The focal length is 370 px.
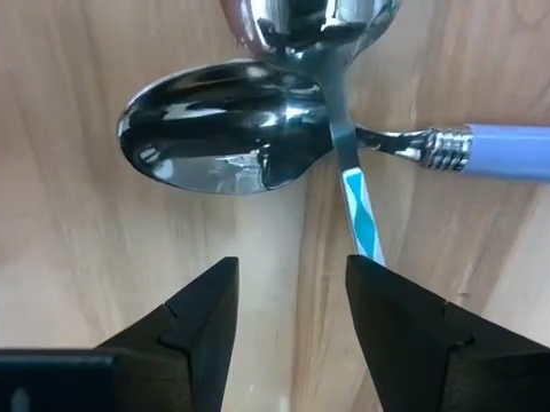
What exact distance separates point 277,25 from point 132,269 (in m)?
0.09

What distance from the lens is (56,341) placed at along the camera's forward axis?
13.5cm

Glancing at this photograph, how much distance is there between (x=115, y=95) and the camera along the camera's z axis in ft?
0.30

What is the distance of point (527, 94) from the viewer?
3.59 inches

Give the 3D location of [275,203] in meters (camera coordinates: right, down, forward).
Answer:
(0.000, -0.001, 0.106)

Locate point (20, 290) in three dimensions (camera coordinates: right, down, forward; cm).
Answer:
(-8.7, 2.9, 12.2)

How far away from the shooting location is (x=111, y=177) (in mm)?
102

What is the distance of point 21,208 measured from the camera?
0.11 meters

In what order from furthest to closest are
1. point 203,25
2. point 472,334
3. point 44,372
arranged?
point 203,25 > point 472,334 > point 44,372

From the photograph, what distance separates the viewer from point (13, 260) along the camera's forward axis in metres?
0.12

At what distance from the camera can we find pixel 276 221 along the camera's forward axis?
109mm

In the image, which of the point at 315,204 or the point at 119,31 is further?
the point at 315,204

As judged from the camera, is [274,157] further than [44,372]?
Yes

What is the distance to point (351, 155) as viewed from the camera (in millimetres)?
92

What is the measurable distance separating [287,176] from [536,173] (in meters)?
0.06

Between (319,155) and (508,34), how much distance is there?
5.0 centimetres

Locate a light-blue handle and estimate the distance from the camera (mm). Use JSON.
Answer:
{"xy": [548, 155], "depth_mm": 92}

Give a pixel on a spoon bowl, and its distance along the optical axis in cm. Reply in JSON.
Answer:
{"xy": [221, 144], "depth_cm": 8.6}

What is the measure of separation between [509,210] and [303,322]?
7.3 centimetres
